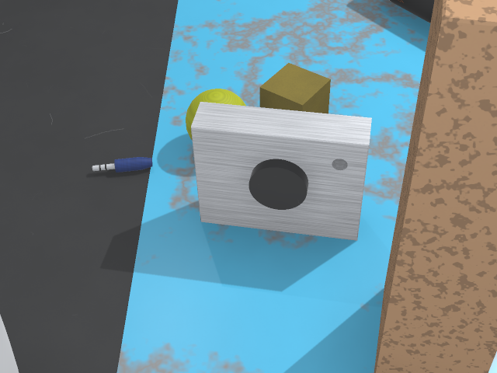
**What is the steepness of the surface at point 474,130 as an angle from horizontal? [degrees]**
90 deg

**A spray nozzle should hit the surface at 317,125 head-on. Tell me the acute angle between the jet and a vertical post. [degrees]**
0 deg

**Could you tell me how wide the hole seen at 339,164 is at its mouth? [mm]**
8 mm

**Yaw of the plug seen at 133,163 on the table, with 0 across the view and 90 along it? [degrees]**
7 deg

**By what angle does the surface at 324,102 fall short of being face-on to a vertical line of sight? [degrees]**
90 deg

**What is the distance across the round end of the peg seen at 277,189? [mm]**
30 mm

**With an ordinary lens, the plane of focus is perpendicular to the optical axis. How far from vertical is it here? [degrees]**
44 deg

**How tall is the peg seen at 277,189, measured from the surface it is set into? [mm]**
6 mm

